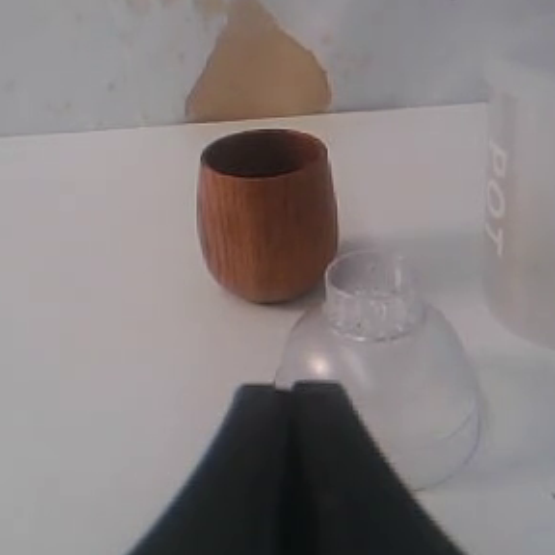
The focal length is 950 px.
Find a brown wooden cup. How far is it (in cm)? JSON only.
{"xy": [268, 234], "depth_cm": 47.7}
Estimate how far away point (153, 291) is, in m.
0.527
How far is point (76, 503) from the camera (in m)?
0.382
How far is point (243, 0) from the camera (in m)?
0.724
